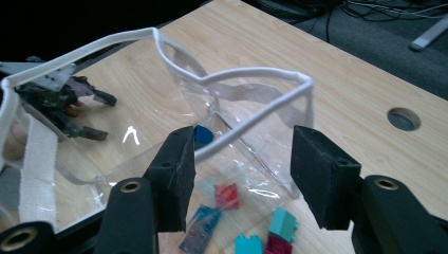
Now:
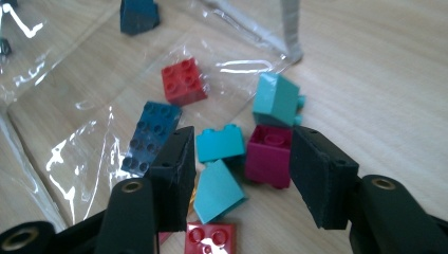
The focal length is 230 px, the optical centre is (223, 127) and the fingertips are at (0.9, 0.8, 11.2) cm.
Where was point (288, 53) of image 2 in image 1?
[291, 192]
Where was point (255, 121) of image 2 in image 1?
[268, 234]
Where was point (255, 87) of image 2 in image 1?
[269, 208]
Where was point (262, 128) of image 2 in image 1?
[271, 239]
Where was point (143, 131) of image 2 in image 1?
[197, 224]
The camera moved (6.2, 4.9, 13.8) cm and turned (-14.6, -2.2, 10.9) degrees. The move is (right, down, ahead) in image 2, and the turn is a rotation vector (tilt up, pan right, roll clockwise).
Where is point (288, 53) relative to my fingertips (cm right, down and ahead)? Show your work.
Same point in image 1: (291, 192)
Lens distortion: small
Without the rotation = (291, 192) rotated by (14.6, 2.2, -10.9) degrees = (304, 118)
Disparity in y = 118 - 53 = 65 px
Pixels from centre = 118 - 127 = -9 px
Depth = (focal length × move down - pixels from centre × move ahead) / disparity = (230 × 4.9 - (-9) × 13.8) / 65 = (1127 - (-124.2)) / 65 = 1251.2 / 65 = 19.2 cm
Right of the camera = (x - centre x) × depth / focal length = (288 - 223) × 19.2 / 230 = 5.4 cm
Down from the camera = (y - centre y) × depth / focal length = (53 - 127) × 19.2 / 230 = -6.2 cm
Offset = (right, down, depth) - fingertips = (5.4, -6.2, 19.2) - (0.9, 0.8, 11.2) = (4.5, -7.0, 8.0) cm
Is that point where the fingertips would close? no
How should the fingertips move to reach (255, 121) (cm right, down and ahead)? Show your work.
Same point in image 1: (268, 234)
Lens distortion: small
Without the rotation = (268, 234) rotated by (14.6, 2.2, -10.9) degrees = (286, 160)
Disparity in y = 160 - 121 = 39 px
Pixels from centre = 160 - 127 = 33 px
Depth = (focal length × move down - pixels from centre × move ahead) / disparity = (230 × 4.9 - 33 × 13.8) / 39 = (1127 - 455.4) / 39 = 671.6 / 39 = 17.2 cm
Right of the camera = (x - centre x) × depth / focal length = (255 - 223) × 17.2 / 230 = 2.4 cm
Down from the camera = (y - centre y) × depth / focal length = (121 - 127) × 17.2 / 230 = -0.4 cm
Offset = (right, down, depth) - fingertips = (2.4, -0.4, 17.2) - (0.9, 0.8, 11.2) = (1.5, -1.2, 6.0) cm
Is that point where the fingertips would close? no
